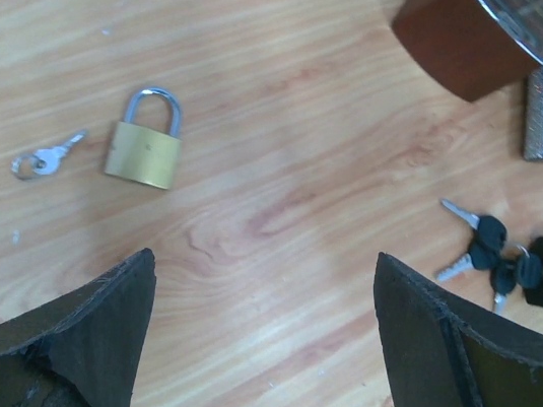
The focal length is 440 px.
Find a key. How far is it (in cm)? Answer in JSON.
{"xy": [492, 232], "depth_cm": 33.7}
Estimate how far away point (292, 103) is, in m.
0.291
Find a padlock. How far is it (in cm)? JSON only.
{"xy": [145, 148], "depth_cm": 24.9}
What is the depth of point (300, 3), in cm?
29.3
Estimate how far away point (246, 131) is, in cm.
28.0
